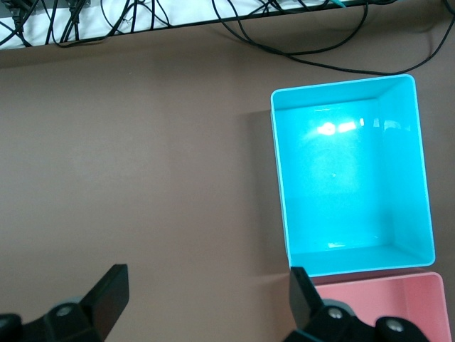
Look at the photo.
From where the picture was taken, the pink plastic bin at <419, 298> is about 506 mm away.
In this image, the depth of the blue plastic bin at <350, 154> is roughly 558 mm.
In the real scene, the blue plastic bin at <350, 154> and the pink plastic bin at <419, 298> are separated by 295 mm, point to point.
